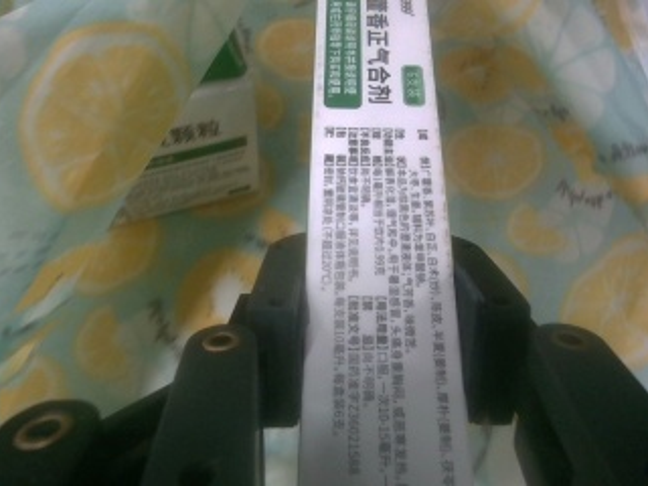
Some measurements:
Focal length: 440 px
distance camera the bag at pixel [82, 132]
It's 12.9cm away.
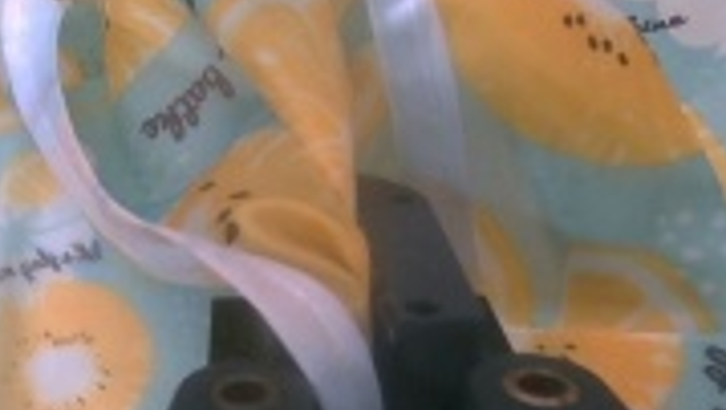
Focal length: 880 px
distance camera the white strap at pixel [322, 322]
It's 8.4cm away.
